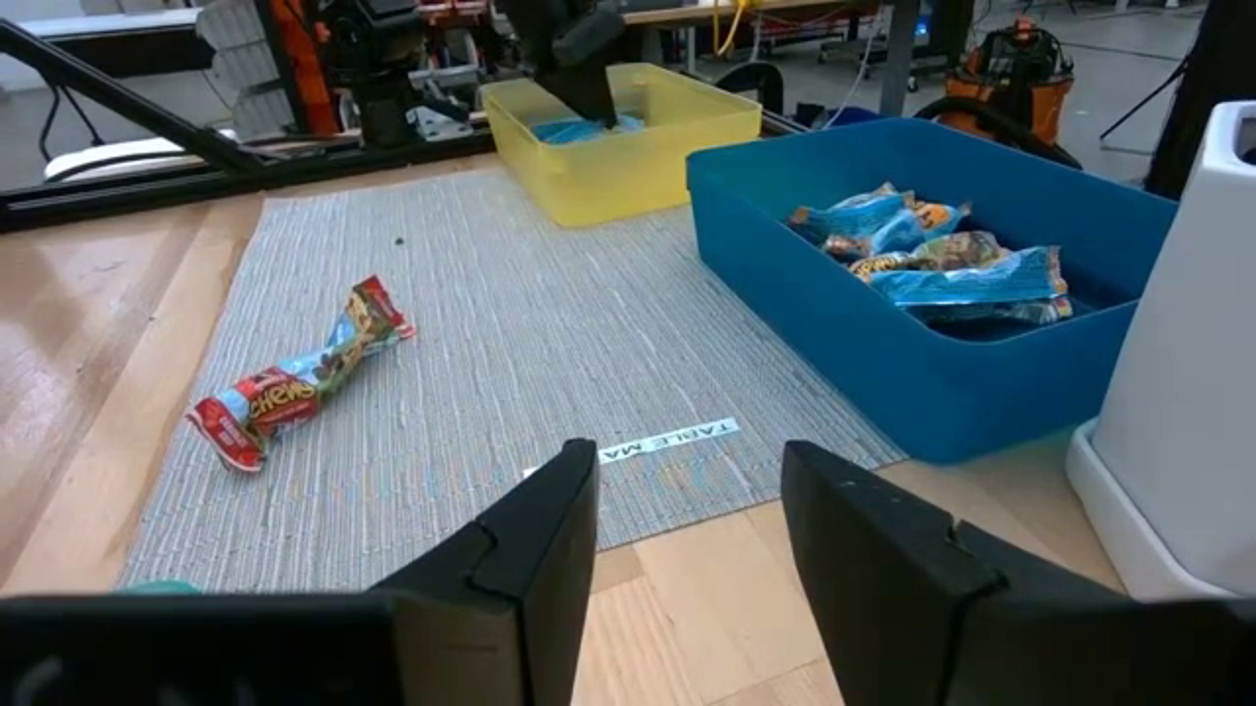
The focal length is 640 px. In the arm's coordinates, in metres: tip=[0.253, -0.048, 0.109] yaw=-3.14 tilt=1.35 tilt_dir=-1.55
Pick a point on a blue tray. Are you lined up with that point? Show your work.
Blue tray: pixel (886, 383)
Going straight down, the gripper lands: below the image
Gap right in the image ≈ 0.091 m
Gap up in the image ≈ 0.140 m
Image right, in the arm's axes = (cos(yaw), sin(yaw)) = (cos(-3.14), sin(-3.14)) = (-1.000, -0.002)
Image up, in the arm's axes = (-sin(yaw), cos(yaw)) = (0.002, -1.000)
Move = gap right × image right + gap up × image up = 0.091 × (-1.000, -0.002) + 0.140 × (0.002, -1.000) = (-0.091, -0.140) m
Goal = tip + move = (0.253, -0.048) + (-0.091, -0.140) = (0.162, -0.188) m
Distance to move = √((-0.091)² + (-0.140)²) = 0.167 m
Lined up (within 0.02 m)? 0.167 ≥ 0.02, so no
